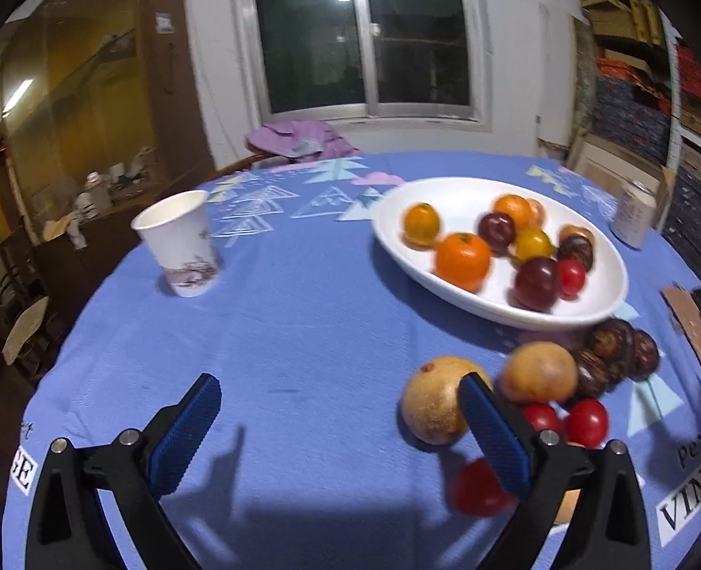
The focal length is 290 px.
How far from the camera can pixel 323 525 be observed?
0.100m

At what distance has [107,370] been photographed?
0.546 ft

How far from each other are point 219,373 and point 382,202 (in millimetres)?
209

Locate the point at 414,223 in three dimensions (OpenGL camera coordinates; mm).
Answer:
(55, 53, -240)

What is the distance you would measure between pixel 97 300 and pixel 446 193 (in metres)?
0.436

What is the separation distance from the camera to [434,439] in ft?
0.368

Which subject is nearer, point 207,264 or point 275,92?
point 207,264

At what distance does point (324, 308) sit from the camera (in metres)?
0.217

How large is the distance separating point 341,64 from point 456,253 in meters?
1.404

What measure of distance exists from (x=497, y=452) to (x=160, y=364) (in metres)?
0.218

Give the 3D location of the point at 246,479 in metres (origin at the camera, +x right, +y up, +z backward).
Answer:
(-0.053, -0.100, -0.118)

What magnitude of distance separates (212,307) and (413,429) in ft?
0.625

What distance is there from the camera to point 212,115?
1.096 metres

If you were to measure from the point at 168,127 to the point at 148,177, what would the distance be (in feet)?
0.797

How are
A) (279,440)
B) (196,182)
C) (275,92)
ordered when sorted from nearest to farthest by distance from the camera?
(279,440)
(196,182)
(275,92)

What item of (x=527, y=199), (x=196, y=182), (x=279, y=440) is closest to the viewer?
(x=279, y=440)

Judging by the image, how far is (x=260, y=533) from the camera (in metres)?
0.095

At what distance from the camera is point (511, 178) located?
0.433 metres

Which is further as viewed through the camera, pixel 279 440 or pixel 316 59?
pixel 316 59

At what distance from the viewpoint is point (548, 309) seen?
6.65 inches

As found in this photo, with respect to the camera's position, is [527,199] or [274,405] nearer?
[274,405]

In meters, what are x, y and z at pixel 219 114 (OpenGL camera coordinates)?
(-0.609, 0.823, -1.100)

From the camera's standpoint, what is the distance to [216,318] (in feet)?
0.706
